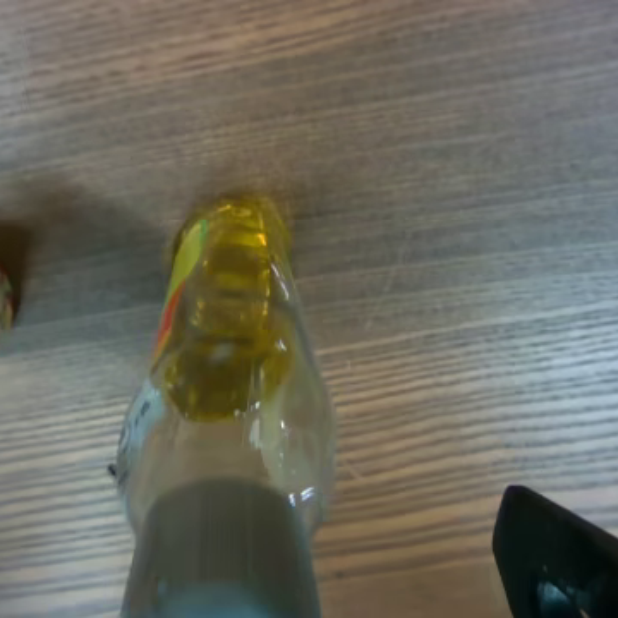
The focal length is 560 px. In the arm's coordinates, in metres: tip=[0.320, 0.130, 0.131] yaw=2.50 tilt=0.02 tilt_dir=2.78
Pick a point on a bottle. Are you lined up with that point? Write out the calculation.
Bottle: at (227, 443)
Spot straight below the gripper: (231, 248)
Gap right in the image ≈ -0.001 m
Gap up in the image ≈ 0.011 m (as if seen from straight overhead; perspective puts the point's pixel below the landing spot)
Image right, in the arm's axes = (cos(yaw), sin(yaw)) = (cos(2.50), sin(2.50)) = (-0.801, 0.598)
Image up, in the arm's axes = (-sin(yaw), cos(yaw)) = (-0.598, -0.801)
Move = gap right · image right + gap up · image up = -0.001 · (-0.801, 0.598) + 0.011 · (-0.598, -0.801) = (-0.006, -0.009) m
New position = tip + move = (0.320, 0.130) + (-0.006, -0.009) = (0.314, 0.121) m
Length of the move = √((-0.006)² + (-0.009)²) = 0.011 m
Lined up (within 0.02 m)? 0.011 < 0.02, so yes
